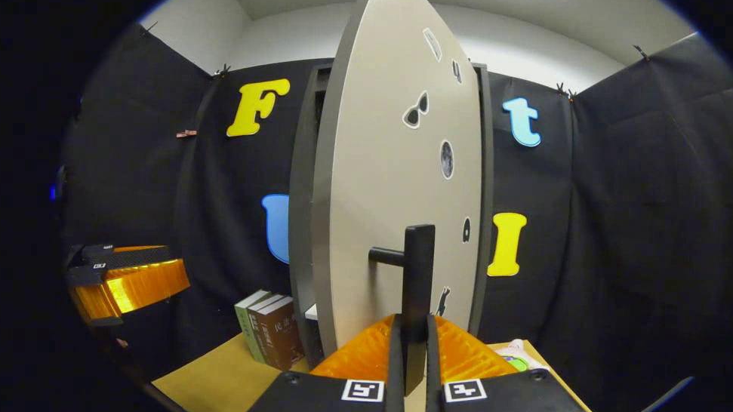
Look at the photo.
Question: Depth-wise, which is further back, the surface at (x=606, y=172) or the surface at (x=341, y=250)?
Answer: the surface at (x=606, y=172)

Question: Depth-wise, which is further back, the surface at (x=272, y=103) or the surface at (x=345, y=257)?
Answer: the surface at (x=272, y=103)

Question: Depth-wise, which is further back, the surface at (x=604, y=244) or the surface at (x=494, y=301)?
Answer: the surface at (x=494, y=301)

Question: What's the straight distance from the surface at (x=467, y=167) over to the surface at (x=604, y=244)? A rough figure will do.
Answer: 84 cm

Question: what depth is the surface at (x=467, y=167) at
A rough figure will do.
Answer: 32 cm

